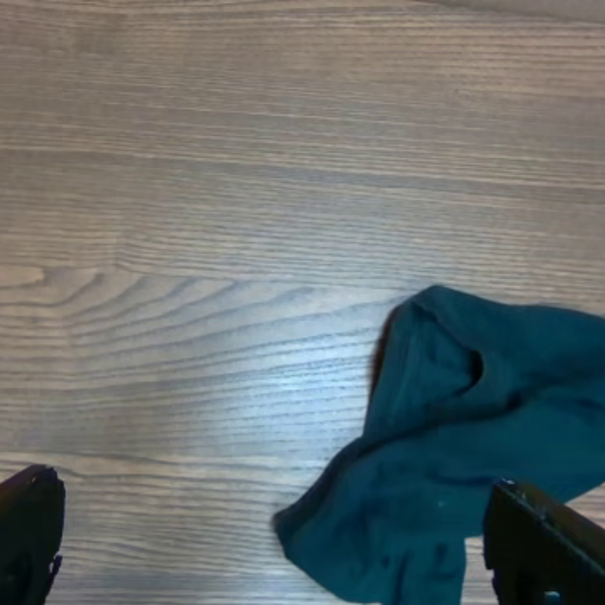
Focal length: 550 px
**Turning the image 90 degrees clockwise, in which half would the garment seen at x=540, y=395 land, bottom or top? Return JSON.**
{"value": "bottom"}

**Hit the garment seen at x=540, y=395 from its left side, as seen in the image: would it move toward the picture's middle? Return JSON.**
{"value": "no"}

